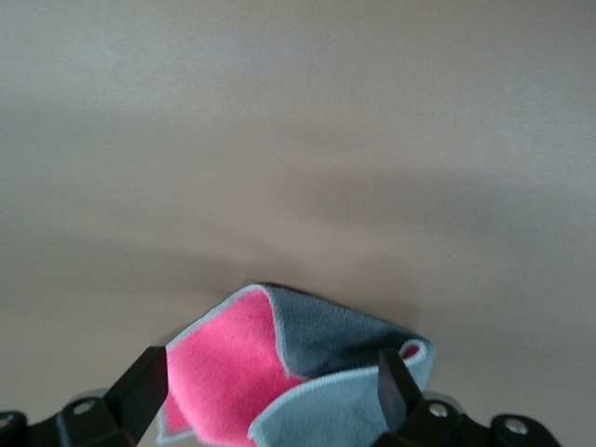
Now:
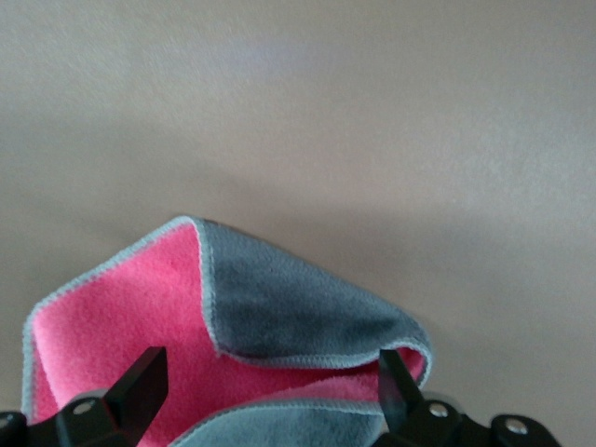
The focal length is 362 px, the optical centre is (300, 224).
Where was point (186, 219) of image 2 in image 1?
[257, 286]
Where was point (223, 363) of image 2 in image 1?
[292, 382]
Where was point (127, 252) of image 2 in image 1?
[216, 310]
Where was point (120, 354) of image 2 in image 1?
[222, 382]
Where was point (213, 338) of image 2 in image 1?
[285, 366]
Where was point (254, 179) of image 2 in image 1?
[303, 252]
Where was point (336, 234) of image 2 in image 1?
[366, 284]
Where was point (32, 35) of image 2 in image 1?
[140, 171]
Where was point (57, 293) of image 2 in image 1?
[173, 342]
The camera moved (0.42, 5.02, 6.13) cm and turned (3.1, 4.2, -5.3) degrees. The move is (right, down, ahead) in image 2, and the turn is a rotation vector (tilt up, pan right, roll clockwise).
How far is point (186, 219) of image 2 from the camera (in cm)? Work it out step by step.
In image 1: (257, 286)
Lens distortion: small
Without the rotation = (257, 286) rotated by (-3.1, -4.2, 5.3) degrees = (223, 302)
Shift in y = 302 - 219 = 83 px
Pixels from centre = 302 - 224 = 78 px
Depth = (focal length * move down - pixels from centre * move ahead) / shift = (362 * 5.02 - 78 * 6.13) / 83 = (1817.24 - 478.14) / 83 = 1339.1 / 83 = 16.1 cm
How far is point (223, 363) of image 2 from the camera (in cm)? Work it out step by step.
In image 1: (292, 382)
Lens distortion: small
Without the rotation = (292, 382) rotated by (-3.1, -4.2, 5.3) degrees = (249, 404)
Shift in y = 404 - 363 = 41 px
Pixels from centre = 404 - 224 = 180 px
Depth = (focal length * move down - pixels from centre * move ahead) / shift = (362 * 5.02 - 180 * 6.13) / 41 = (1817.24 - 1103.4) / 41 = 713.84 / 41 = 17.4 cm
